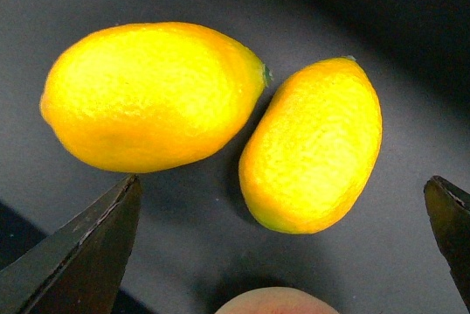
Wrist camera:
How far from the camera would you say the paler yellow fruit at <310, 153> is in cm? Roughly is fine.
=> 13 cm
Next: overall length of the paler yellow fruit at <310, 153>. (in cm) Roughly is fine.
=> 8 cm
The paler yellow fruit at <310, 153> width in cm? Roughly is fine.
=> 5 cm
